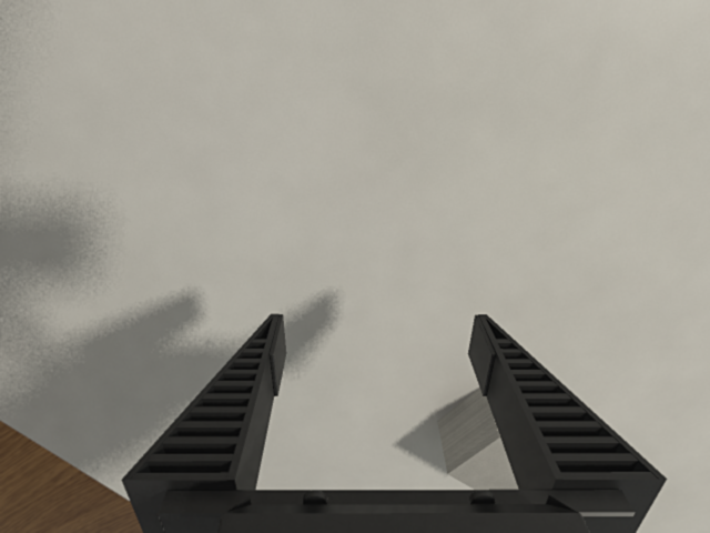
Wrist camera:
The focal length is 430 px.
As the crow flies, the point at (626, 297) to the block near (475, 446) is 12cm.
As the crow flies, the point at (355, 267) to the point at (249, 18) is 12cm.
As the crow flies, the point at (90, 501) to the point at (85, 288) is 180cm.
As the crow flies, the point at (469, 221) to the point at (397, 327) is 7cm.
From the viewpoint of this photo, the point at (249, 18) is 17cm away.
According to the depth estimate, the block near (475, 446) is 24cm from the camera.
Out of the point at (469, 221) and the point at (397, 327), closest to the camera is the point at (469, 221).
